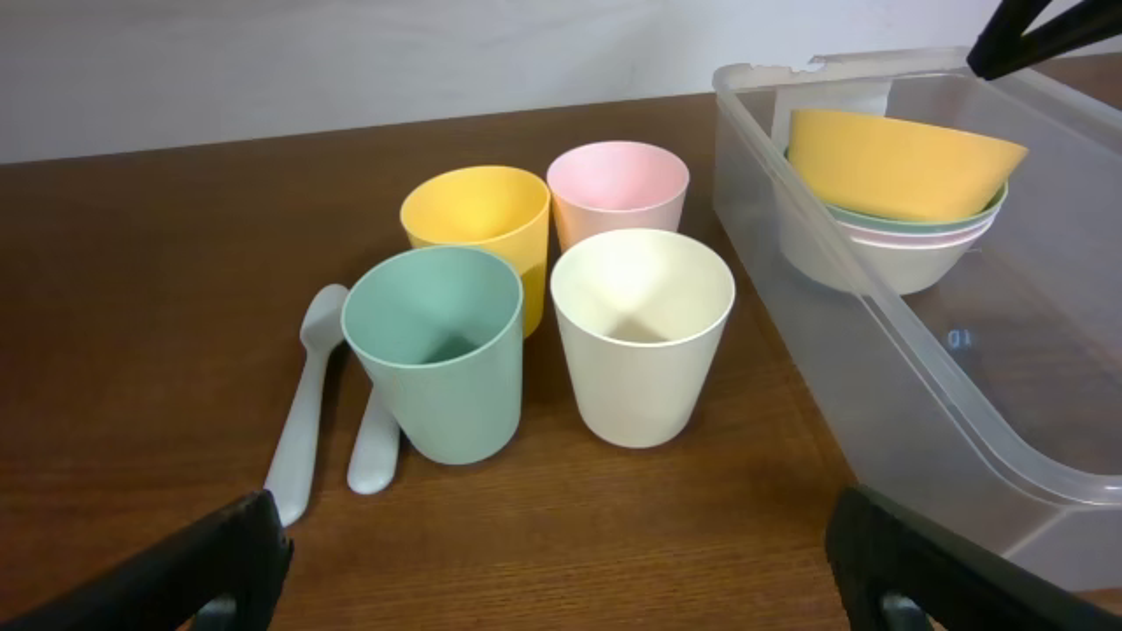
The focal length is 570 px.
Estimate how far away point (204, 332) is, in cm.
35.9
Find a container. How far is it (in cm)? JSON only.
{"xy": [991, 432], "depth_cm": 16.5}
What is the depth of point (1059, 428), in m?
0.27
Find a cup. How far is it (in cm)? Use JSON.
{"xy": [640, 286], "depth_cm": 27.8}
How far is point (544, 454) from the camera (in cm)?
27.7
